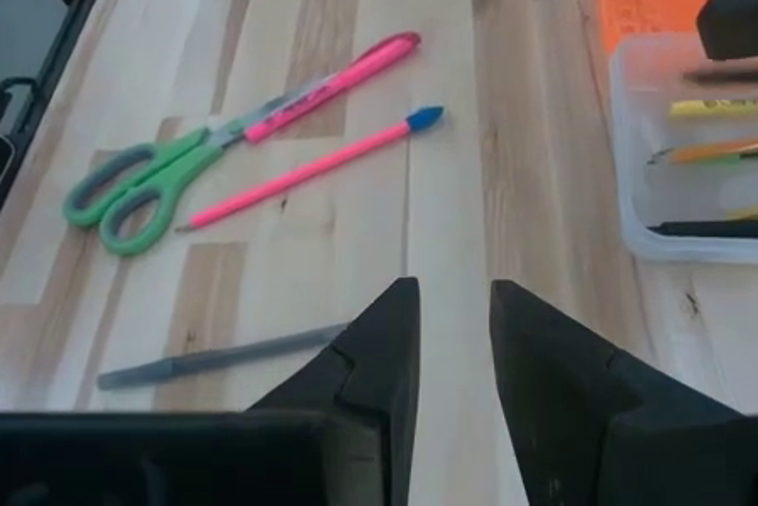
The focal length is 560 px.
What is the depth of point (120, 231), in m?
0.344
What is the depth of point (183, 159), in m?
0.356
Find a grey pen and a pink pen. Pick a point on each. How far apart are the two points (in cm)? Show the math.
Grey pen: at (195, 363), depth ≈ 29.5 cm
Pink pen: at (398, 46), depth ≈ 38.4 cm
Gap in the image plane ≈ 22.3 cm
Depth gap = 38.4 - 29.5 = 8.9 cm
Total distance = √(gap in the image plane² + depth gap²) = √(22.3² + 8.9²) = 24.0 cm
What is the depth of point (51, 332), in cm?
31.6
